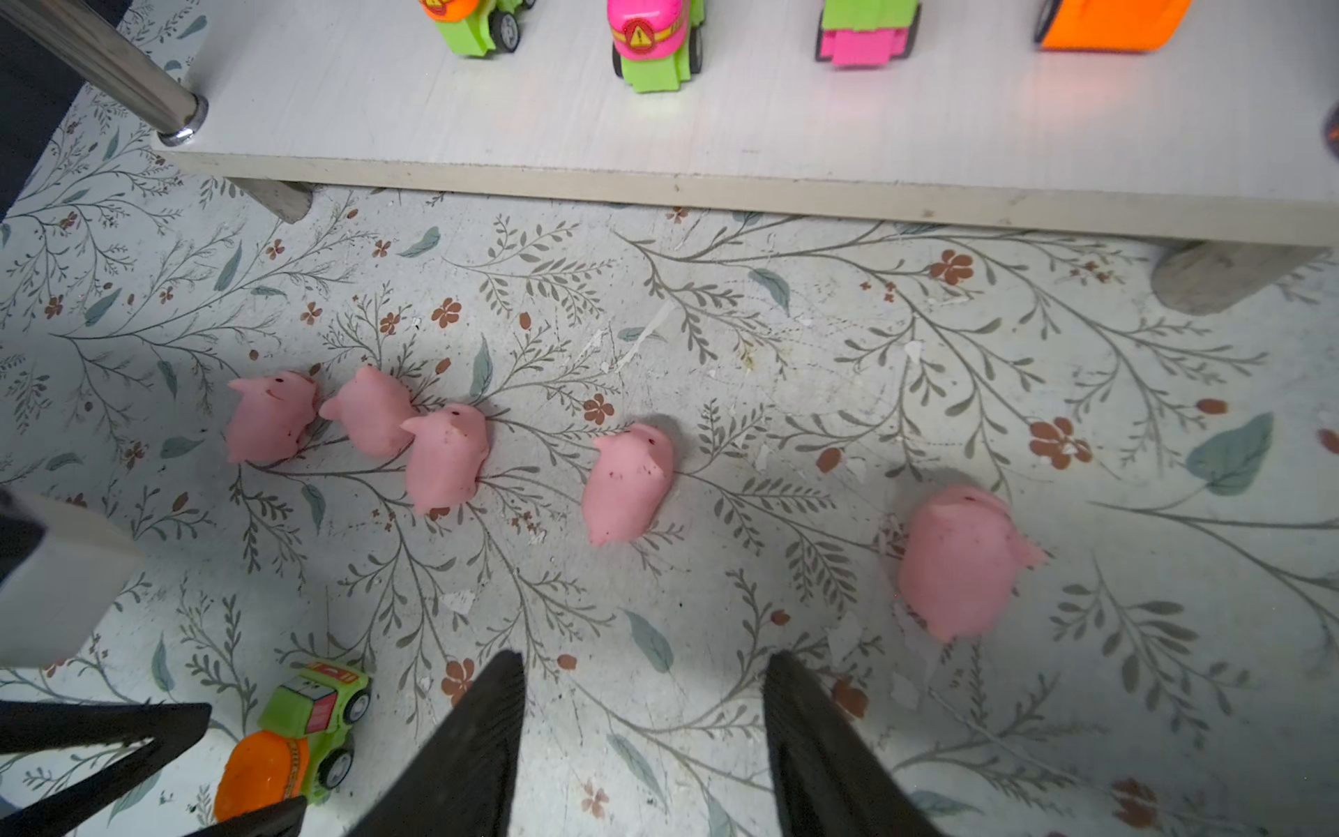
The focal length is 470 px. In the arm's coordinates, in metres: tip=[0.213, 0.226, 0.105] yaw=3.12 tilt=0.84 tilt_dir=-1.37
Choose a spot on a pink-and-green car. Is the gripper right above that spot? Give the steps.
Pink-and-green car: pixel (657, 27)
Going straight down, the gripper lands at: (701, 632)
Offset right in the picture ≈ 0.007 m, ignoring height (the point only appears left of the landing spot because of the viewpoint)
Offset up in the picture ≈ 0.171 m
Picture right, in the arm's axes = (cos(yaw), sin(yaw)) = (cos(3.12), sin(3.12)) = (-1.000, 0.022)
Picture up, in the arm's axes = (-sin(yaw), cos(yaw)) = (-0.022, -1.000)
Move = offset right × picture right + offset up × picture up = 0.007 × (-1.000, 0.022) + 0.171 × (-0.022, -1.000) = (-0.011, -0.171) m
Target = tip + move = (0.213, 0.226) + (-0.011, -0.171) = (0.202, 0.055) m
Distance to move = √((-0.011)² + (-0.171)²) = 0.171 m
Lined up (within 0.02 m)? 0.171 ≥ 0.02, so no
